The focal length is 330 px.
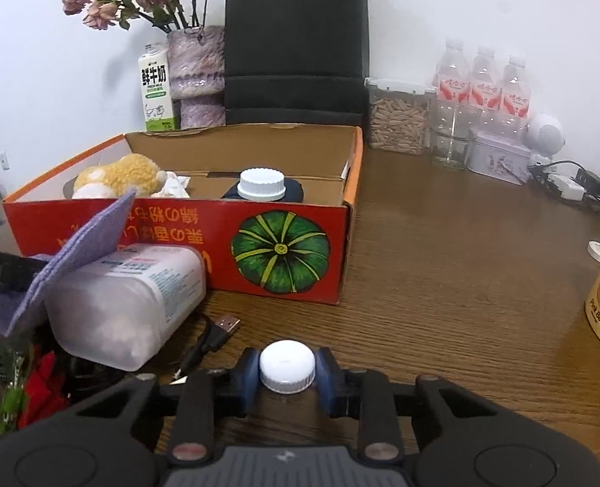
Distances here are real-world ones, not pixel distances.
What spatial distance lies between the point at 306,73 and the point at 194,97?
0.748 feet

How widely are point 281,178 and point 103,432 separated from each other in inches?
9.64

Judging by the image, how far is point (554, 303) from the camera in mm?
207

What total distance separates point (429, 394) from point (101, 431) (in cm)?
8.1

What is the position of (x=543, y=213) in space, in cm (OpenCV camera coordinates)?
(33.7, -5.2, 36.0)

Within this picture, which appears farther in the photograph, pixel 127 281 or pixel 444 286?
pixel 444 286

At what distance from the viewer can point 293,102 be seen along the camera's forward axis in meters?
0.54

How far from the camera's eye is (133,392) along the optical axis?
0.07 m

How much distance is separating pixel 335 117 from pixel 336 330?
0.43m

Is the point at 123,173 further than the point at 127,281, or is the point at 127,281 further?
the point at 123,173

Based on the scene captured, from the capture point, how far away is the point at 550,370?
15.3cm

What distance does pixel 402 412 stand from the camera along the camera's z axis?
0.282ft

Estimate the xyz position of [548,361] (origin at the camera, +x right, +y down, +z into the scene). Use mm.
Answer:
(166, 72, 160)

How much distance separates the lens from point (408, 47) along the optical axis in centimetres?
51.7

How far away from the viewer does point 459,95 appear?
48.2 cm

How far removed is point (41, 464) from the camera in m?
0.04

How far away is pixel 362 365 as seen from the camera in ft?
0.55

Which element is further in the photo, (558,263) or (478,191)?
(478,191)

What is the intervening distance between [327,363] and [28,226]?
0.951 ft

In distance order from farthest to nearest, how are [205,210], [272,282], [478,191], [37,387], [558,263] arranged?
[478,191] → [558,263] → [272,282] → [205,210] → [37,387]

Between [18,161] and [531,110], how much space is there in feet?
5.86

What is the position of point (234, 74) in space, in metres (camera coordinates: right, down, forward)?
(-0.116, -0.314, 0.538)

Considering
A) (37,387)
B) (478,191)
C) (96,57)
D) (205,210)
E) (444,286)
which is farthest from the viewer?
(96,57)
